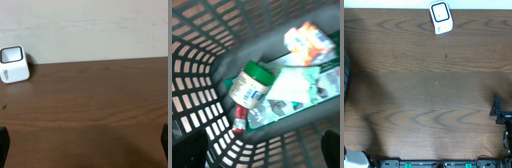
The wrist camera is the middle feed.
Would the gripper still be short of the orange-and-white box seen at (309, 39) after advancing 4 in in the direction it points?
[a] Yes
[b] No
[a]
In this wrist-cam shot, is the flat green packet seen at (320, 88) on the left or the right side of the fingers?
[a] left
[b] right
[b]
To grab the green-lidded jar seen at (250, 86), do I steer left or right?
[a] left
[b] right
[a]
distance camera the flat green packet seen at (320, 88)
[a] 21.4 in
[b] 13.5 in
[b]
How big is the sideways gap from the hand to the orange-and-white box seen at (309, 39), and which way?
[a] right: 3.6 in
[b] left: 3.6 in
[a]
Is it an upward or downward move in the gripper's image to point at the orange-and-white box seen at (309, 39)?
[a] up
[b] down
[a]
